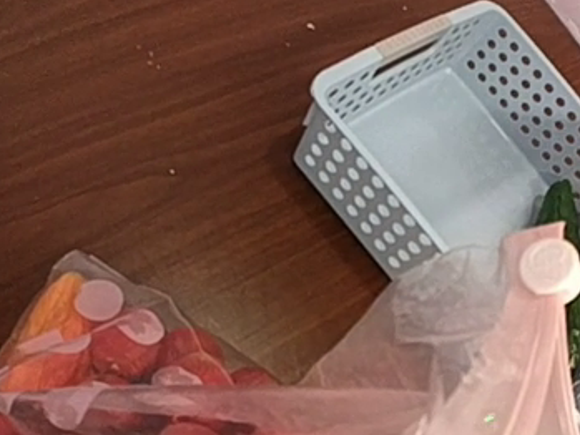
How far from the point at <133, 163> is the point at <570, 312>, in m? 0.330 m.
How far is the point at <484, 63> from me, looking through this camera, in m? 0.453 m.
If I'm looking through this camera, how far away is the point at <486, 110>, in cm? 47.4 cm.
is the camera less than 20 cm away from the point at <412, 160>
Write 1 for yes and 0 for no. 0
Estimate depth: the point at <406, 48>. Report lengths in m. 0.371 m.
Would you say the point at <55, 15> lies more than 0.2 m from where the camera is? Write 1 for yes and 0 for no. 1
